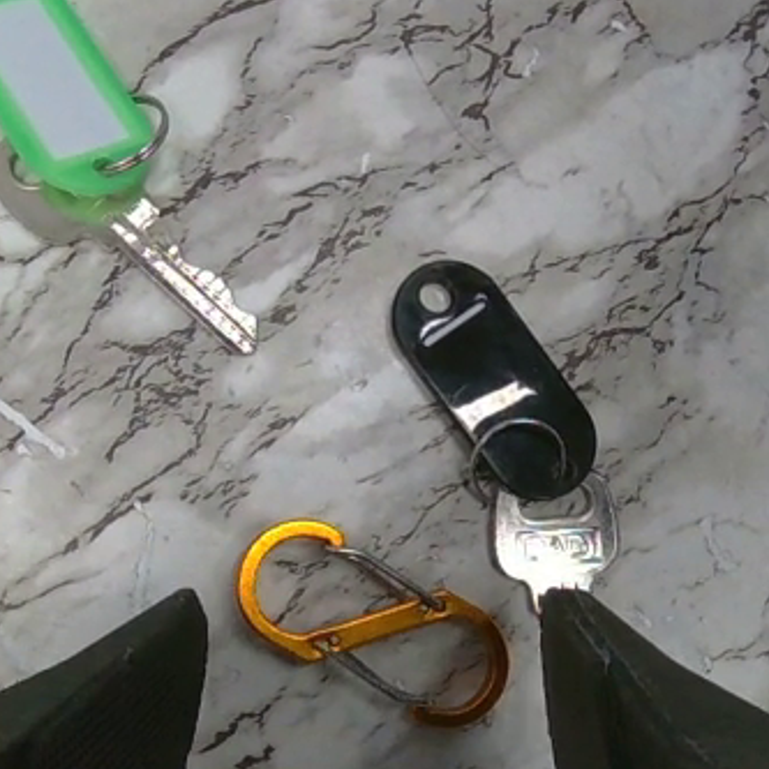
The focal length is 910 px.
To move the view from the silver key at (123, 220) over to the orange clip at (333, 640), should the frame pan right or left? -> Right.
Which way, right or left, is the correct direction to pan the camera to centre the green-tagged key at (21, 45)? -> Left.
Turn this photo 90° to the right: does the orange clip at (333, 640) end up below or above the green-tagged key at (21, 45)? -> Below.
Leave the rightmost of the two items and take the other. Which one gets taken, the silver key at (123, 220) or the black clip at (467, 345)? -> The silver key.
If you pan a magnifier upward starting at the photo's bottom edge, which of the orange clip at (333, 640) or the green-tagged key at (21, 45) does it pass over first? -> The orange clip.
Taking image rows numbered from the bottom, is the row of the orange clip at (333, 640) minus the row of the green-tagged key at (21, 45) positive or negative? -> Negative.
